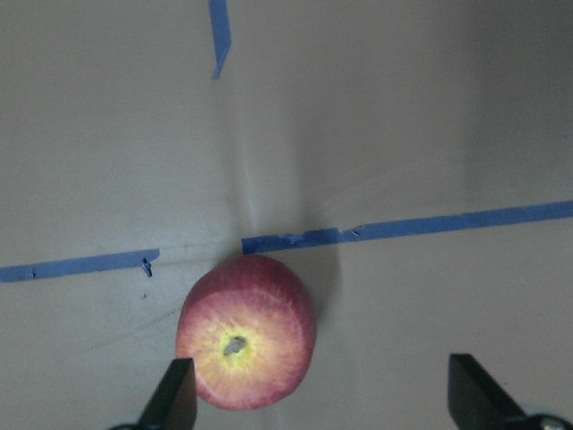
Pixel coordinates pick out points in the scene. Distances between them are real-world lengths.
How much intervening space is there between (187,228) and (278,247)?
0.056 meters

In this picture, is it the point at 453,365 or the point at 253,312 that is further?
the point at 253,312

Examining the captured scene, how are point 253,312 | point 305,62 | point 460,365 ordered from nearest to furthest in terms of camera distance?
point 460,365, point 253,312, point 305,62

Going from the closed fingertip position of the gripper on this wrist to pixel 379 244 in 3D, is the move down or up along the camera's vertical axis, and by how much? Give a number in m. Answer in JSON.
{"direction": "up", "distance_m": 0.040}

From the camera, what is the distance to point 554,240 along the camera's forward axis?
0.816 ft

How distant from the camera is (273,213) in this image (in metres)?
0.248

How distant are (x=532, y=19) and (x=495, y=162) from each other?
8.0 centimetres

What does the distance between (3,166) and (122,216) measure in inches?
2.99

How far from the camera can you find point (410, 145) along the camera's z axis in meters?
0.241

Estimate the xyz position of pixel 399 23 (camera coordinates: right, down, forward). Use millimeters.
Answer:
(62, -106, 230)

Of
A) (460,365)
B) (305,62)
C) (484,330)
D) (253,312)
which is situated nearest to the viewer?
(460,365)

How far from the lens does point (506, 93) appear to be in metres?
0.235

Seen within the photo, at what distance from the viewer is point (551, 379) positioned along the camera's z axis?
0.263 meters

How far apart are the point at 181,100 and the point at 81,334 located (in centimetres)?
15.9

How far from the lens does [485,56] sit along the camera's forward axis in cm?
23.2

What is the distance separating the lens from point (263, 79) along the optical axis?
0.774 ft

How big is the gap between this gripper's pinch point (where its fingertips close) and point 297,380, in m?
0.043

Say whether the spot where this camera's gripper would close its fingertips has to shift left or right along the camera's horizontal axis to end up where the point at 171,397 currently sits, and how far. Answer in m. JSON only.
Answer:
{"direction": "left", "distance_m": 0.045}

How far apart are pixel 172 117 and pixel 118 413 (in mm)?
193

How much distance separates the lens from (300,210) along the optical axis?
24.8cm

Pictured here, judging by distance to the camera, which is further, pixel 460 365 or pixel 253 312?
pixel 253 312

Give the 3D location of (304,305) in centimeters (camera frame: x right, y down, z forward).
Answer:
(0.8, 4.6, 21.0)

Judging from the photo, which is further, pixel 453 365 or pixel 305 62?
pixel 305 62

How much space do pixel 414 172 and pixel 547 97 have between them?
0.085 meters

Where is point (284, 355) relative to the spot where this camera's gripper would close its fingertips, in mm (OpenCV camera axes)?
(-14, 8, 34)

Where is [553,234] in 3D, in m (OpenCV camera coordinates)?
(0.158, 0.011, 0.248)

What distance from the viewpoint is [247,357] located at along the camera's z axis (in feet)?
0.641
